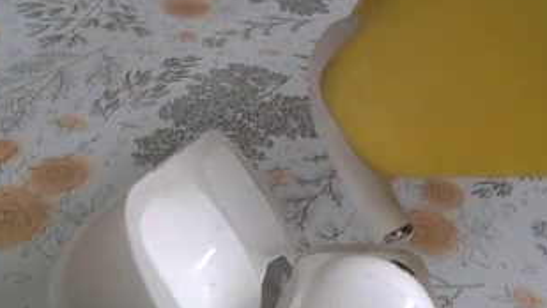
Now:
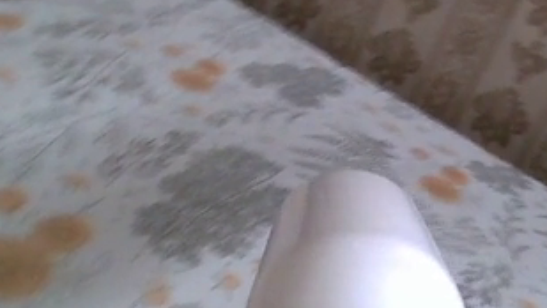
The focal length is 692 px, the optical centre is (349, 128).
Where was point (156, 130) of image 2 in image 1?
[152, 60]
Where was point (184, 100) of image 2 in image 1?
[180, 26]
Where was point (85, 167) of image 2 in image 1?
[80, 106]
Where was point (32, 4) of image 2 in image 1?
out of view
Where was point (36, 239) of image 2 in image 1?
[33, 183]
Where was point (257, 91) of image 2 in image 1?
[257, 6]
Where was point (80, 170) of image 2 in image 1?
[75, 111]
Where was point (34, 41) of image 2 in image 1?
out of view
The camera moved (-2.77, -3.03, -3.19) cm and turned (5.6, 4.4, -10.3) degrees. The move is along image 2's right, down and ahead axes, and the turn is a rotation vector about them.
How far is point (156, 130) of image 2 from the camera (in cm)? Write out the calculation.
In image 1: (152, 60)
Lens distortion: small
Without the rotation = (152, 60) rotated by (-5.6, -4.4, 10.3) degrees = (105, 87)
Disparity in x = 105 - 156 = -51 px
Pixels from centre = 105 - 349 = -244 px
Depth = (focal length * move right - pixels from centre * move ahead) / disparity = (692 * (-2.77) - (-244) * (-3.19)) / (-51) = (-1916.84 - 778.36) / (-51) = -2695.2 / (-51) = 52.8 cm
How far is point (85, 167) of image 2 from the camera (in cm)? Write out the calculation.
In image 1: (80, 106)
Lens distortion: small
Without the rotation = (80, 106) rotated by (-5.6, -4.4, 10.3) degrees = (20, 120)
Disparity in x = 20 - 85 = -65 px
Pixels from centre = 20 - 349 = -329 px
Depth = (focal length * move right - pixels from centre * move ahead) / disparity = (692 * (-2.77) - (-329) * (-3.19)) / (-65) = (-1916.84 - 1049.51) / (-65) = -2966.35 / (-65) = 45.6 cm
